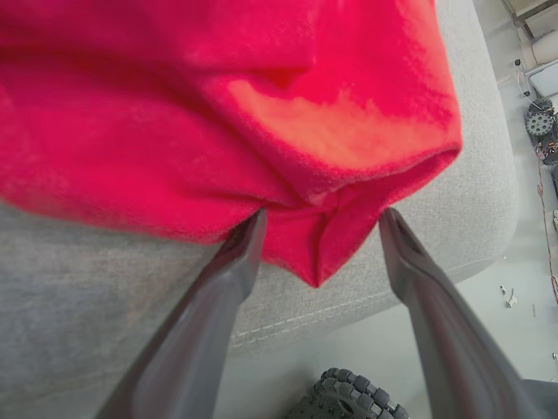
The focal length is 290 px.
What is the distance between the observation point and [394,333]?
656 mm

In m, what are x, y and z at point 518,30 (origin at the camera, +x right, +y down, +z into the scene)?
(2.812, -2.120, 2.869)

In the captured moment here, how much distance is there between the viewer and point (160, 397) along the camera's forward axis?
0.183 feet

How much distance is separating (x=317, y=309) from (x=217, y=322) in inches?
3.59

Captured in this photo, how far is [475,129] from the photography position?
0.262 metres

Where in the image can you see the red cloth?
[203,105]

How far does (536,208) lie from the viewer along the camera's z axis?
175.3 cm

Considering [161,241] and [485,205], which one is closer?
[161,241]

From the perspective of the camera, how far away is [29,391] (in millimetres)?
85

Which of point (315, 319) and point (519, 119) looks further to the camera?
point (519, 119)

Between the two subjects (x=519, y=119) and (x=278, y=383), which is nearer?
(x=278, y=383)

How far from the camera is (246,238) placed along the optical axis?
8.9 cm

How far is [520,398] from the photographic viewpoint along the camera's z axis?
0.045 meters

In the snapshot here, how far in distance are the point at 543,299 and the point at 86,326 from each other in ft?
7.053

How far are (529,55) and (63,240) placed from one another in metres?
4.485

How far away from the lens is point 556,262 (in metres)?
1.798

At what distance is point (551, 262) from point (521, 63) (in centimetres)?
201.4

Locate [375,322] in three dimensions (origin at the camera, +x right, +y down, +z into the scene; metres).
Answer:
(0.218, 0.254, 0.622)
